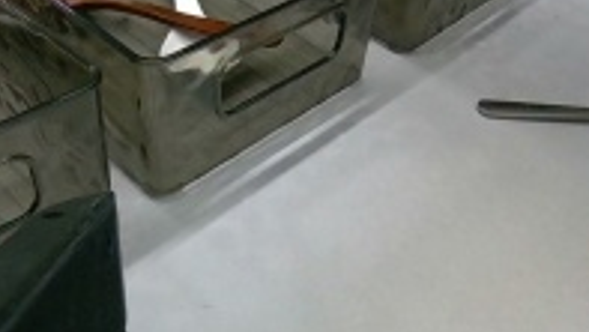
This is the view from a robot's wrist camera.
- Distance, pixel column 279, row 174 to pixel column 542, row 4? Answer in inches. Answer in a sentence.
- The estimated distance from pixel column 542, row 4 to pixel column 279, row 174 is 10.5 inches.
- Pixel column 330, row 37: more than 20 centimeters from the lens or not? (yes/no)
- Yes.
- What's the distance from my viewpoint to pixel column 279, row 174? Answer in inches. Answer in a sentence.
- Pixel column 279, row 174 sits 12.4 inches from the camera.
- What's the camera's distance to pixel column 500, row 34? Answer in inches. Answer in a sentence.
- Pixel column 500, row 34 has a depth from the camera of 16.9 inches.
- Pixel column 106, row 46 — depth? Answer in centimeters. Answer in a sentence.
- The z-distance from the camera to pixel column 106, row 46 is 25.4 centimeters.
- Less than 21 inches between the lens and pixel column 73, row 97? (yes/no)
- Yes.
